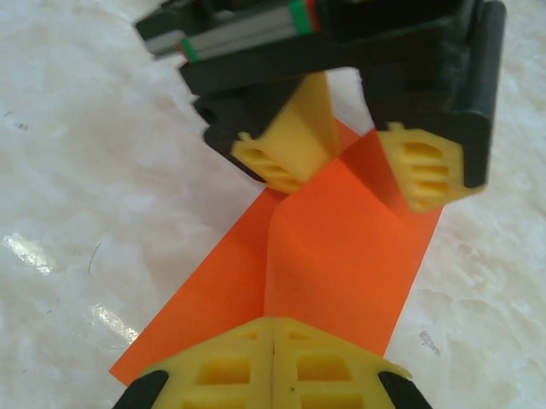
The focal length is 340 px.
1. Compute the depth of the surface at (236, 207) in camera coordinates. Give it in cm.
17.6 cm
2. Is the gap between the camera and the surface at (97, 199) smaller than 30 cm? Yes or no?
yes
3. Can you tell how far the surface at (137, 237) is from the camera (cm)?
15.5 cm
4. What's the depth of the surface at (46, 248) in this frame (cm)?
14.1 cm
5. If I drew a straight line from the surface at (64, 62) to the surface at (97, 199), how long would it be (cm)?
8.8 cm
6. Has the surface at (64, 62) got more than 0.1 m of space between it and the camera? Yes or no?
yes
